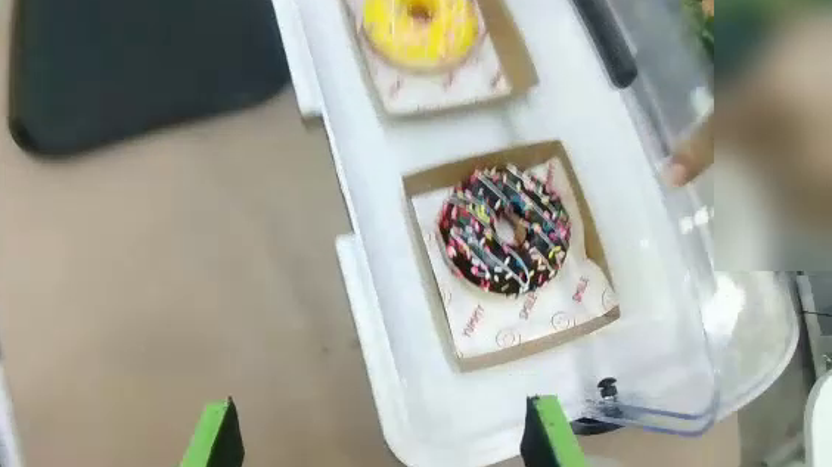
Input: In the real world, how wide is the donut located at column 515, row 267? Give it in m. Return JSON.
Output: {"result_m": 0.091}
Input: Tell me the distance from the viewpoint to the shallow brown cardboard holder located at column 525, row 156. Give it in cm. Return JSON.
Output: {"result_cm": 37.8}
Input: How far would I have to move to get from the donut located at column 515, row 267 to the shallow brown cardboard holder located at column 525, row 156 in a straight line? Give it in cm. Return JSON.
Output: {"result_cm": 8.9}
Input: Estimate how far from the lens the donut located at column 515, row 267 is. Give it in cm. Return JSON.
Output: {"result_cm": 34.4}
